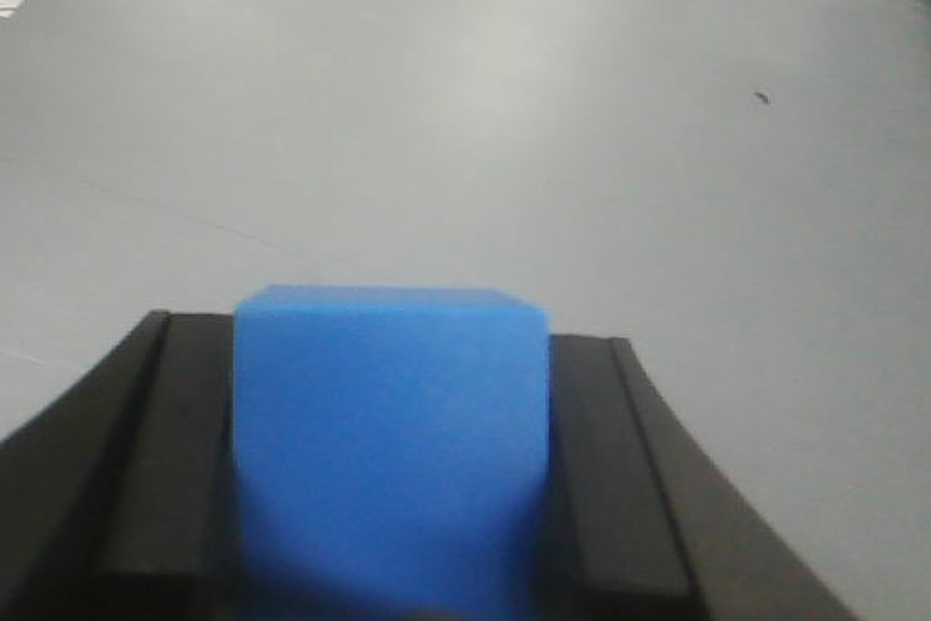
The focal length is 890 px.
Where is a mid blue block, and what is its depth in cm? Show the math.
Location: (391, 408)
Edges: (235, 456), (545, 458)
Apparent size = sqrt((545 - 235)**2 + (458 - 456)**2) = 310 px
Real size ~ 3.4 cm
Distance from the camera = focal length * real size / apparent size = 890 * 3.4 / 310 = 9.8 cm
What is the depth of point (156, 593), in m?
0.079
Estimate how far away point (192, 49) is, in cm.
157.9
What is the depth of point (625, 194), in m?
1.612
